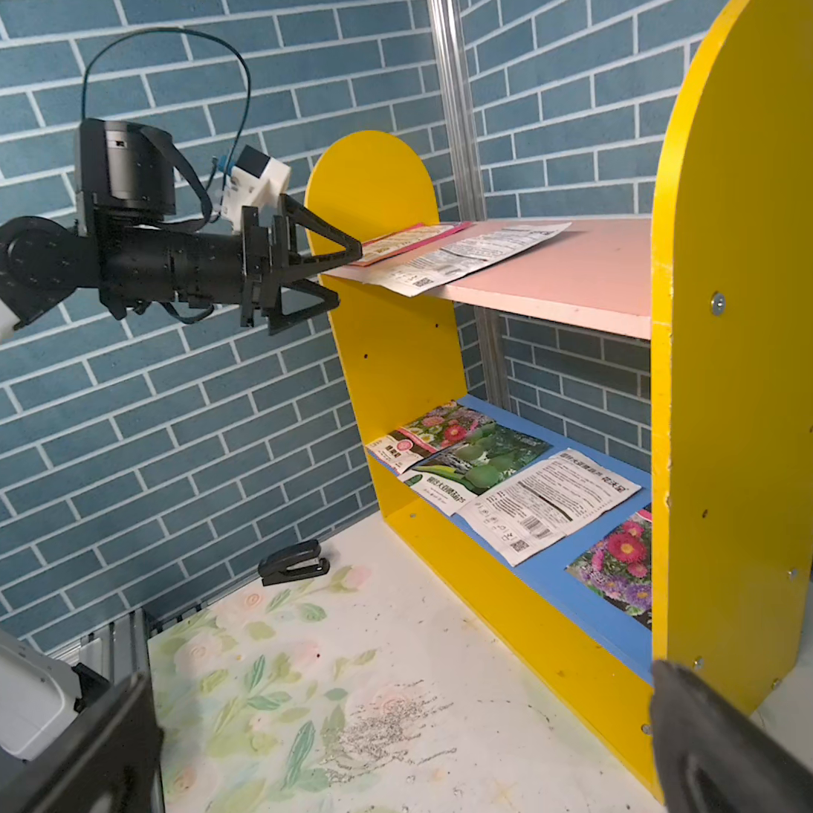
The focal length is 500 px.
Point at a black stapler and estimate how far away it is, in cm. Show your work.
Pixel: (281, 567)
Endpoints: (259, 574), (320, 556)
Span in the image = sqrt((320 - 259)^2 + (574 - 556)^2) = 64 px
Real span: about 9.7 cm
Depth = focal length * real span / span in the image = 500 * 9.7 / 64 = 75.8 cm
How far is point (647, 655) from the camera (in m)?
0.389
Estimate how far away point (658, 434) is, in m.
0.285
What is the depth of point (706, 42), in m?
0.226
